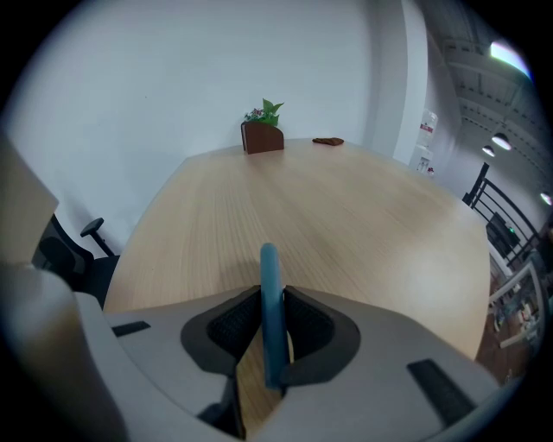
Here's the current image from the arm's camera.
### Relative to the camera, is the brown planter at (x=262, y=136) nearer than pixel (x=333, y=118)?
Yes

### Relative to the camera, is the tabletop at (x=328, y=207) nearer than pixel (x=277, y=287)?
No

### Relative to the camera, is the blue utility knife at (x=270, y=294) nearer than pixel (x=307, y=205)?
Yes

### Relative to the camera, is pixel (x=301, y=189) nearer than pixel (x=328, y=229)?
No

### Relative to the camera, is pixel (x=346, y=198) nearer than pixel (x=302, y=151)?
Yes

